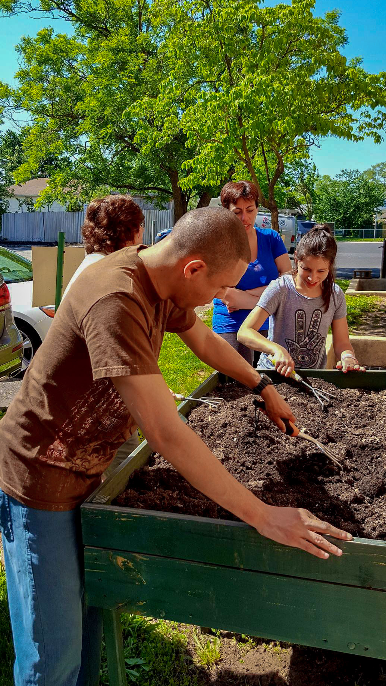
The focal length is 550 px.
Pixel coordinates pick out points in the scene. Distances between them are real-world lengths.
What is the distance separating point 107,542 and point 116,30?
21941mm

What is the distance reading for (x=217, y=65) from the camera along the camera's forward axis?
1068 cm

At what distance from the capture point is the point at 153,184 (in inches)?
825

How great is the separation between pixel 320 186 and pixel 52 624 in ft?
241

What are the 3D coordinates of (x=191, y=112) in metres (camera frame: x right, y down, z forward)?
(-0.03, -4.49, 10.64)

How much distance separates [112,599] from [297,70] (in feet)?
32.7

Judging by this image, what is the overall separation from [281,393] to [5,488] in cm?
153

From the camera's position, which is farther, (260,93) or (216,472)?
(260,93)

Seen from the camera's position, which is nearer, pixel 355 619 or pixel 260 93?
pixel 355 619

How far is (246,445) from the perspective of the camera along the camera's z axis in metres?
2.17

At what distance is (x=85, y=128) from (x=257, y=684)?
19.0m

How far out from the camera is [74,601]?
155 centimetres

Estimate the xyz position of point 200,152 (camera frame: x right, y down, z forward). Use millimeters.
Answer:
(161, -4316, 12364)

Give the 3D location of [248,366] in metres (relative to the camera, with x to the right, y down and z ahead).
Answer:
(0.22, 0.09, 2.14)

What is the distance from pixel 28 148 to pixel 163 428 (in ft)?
69.6

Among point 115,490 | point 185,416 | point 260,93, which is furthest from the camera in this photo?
point 260,93

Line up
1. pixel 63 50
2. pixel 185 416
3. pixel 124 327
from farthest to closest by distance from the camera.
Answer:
pixel 63 50 > pixel 185 416 > pixel 124 327

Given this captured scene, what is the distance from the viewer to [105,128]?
18.4 m

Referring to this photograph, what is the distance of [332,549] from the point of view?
1284mm

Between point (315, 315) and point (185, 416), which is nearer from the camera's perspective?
point (185, 416)

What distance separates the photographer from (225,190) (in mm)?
3389

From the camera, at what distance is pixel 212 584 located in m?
1.45

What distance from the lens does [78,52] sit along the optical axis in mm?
19440
